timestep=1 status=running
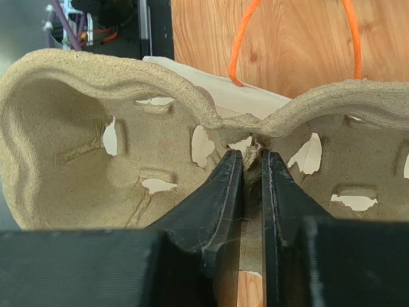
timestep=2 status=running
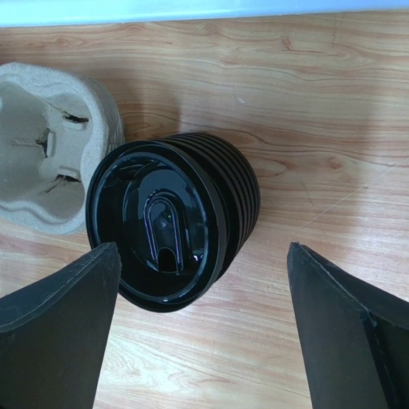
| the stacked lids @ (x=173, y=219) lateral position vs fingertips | 1.6 centimeters to the left |
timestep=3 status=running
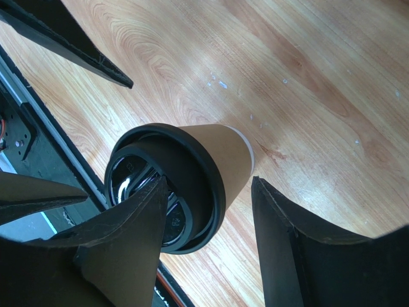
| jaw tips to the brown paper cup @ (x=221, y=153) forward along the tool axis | 3.0 centimeters |
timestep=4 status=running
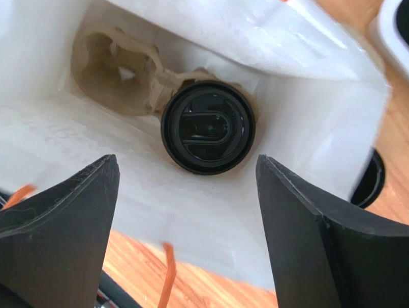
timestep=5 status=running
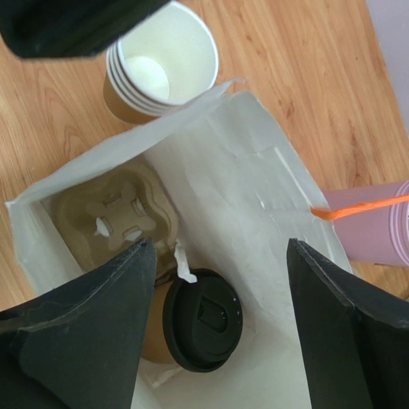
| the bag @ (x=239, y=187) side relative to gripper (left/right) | right |
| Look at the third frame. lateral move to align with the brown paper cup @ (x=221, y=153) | 0.9 centimeters to the right |
